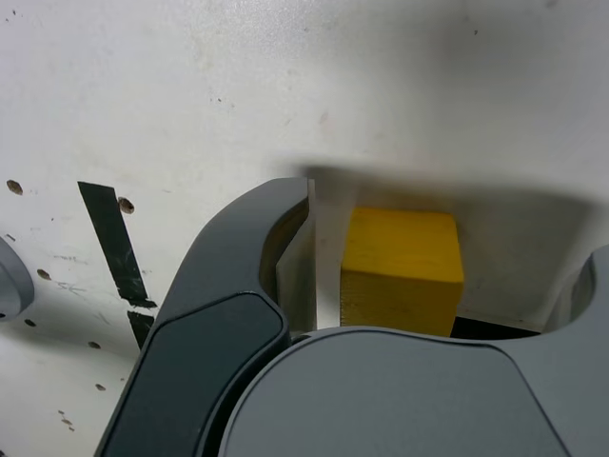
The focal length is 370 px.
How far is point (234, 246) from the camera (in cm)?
8.8
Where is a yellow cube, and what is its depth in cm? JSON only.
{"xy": [401, 270], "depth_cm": 11.7}
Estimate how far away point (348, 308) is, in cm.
12.6
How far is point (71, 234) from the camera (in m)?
0.20
